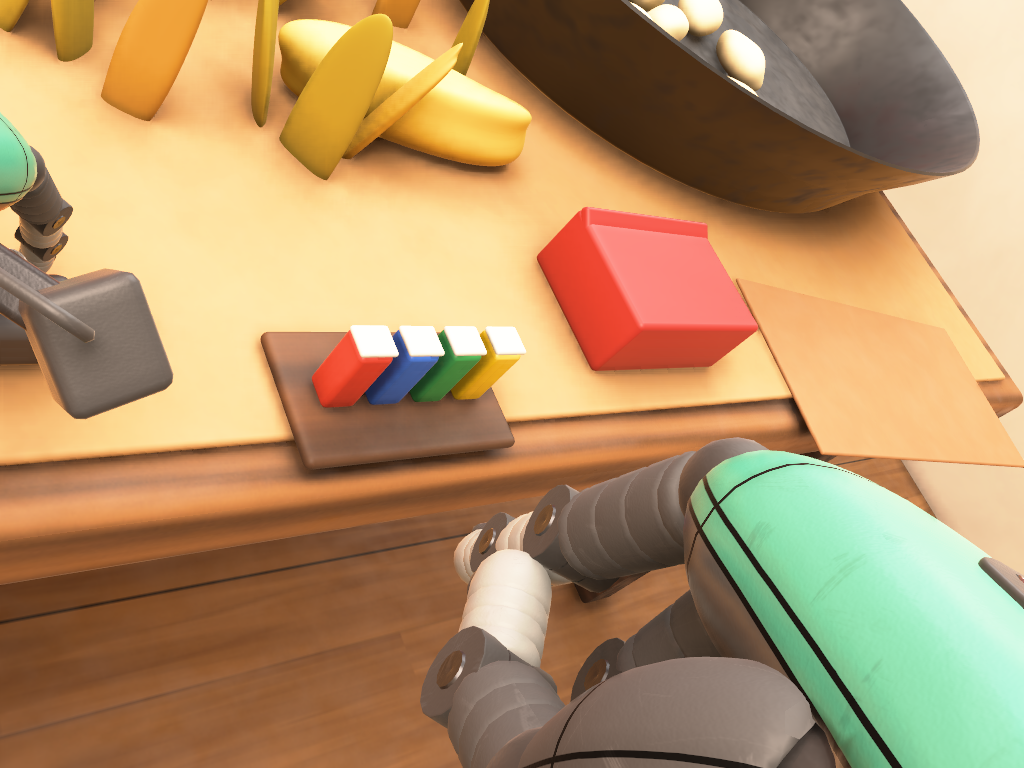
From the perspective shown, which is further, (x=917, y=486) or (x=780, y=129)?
(x=917, y=486)

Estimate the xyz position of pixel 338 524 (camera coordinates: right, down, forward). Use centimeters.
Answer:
(-9.5, 7.7, 51.9)

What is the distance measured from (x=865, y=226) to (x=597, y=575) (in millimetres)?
1061

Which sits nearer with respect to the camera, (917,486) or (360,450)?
(360,450)

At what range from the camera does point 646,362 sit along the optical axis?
669 millimetres

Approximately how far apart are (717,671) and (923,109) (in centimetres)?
128.1

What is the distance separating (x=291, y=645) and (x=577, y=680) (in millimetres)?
1108

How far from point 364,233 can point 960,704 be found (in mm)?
535

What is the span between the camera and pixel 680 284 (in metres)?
0.67

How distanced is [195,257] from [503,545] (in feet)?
1.18

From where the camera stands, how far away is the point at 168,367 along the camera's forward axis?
0.20m

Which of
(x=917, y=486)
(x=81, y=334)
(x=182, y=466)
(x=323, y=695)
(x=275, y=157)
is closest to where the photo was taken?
(x=81, y=334)

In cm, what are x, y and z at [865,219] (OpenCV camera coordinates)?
(42.7, -19.9, 114.1)

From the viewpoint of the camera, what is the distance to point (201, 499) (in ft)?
1.42

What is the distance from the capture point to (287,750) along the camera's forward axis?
1.13 metres

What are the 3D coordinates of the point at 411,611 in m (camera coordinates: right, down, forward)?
(-0.143, 0.323, 1.344)

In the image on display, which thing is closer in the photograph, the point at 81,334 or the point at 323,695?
the point at 81,334

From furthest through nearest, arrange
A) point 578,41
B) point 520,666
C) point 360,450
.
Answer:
point 578,41
point 360,450
point 520,666

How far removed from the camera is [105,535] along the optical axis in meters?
0.41

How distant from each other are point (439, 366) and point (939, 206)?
7.392 ft

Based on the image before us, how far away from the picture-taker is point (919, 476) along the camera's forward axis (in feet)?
8.08

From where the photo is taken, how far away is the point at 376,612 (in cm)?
131.0

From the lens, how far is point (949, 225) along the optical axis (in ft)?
7.83
